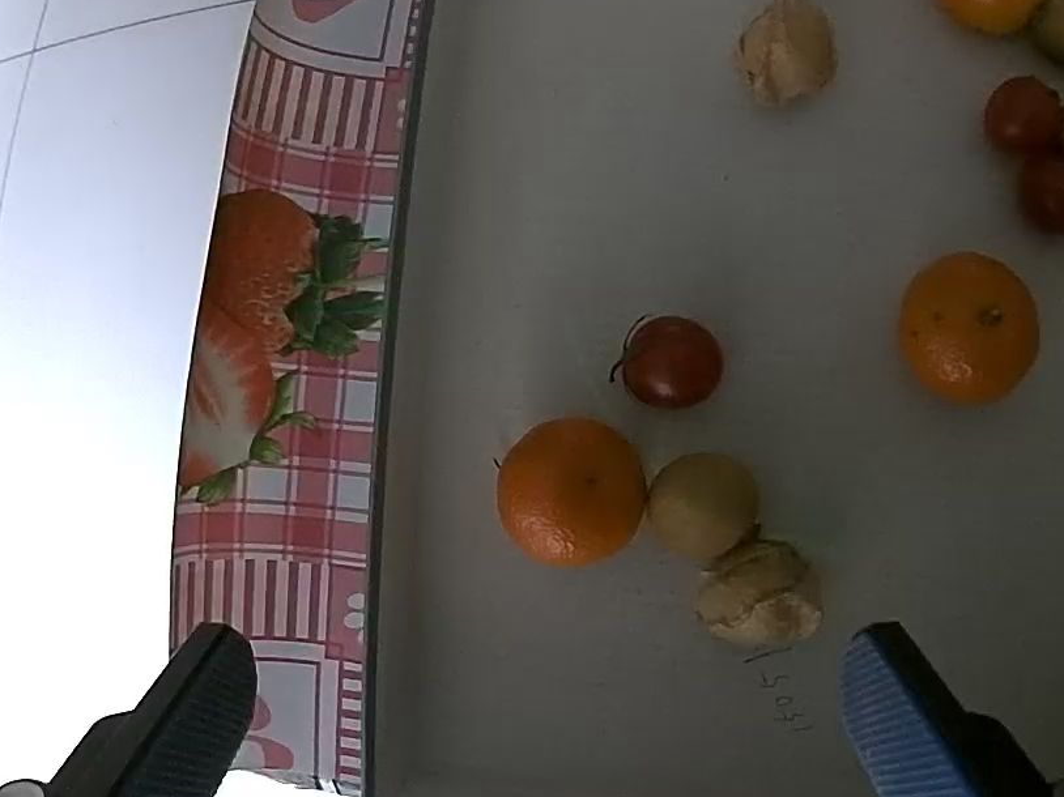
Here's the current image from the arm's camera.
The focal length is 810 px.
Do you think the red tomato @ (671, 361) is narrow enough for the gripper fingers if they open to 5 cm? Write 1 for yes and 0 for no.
1
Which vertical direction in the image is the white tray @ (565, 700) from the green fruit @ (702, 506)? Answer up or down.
Down
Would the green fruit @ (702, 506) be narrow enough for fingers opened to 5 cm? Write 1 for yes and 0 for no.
1
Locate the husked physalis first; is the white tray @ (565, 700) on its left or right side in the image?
Left
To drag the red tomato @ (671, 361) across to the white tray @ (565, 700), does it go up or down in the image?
Down
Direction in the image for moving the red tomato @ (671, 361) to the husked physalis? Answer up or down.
Down
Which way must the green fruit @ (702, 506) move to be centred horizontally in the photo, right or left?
Left
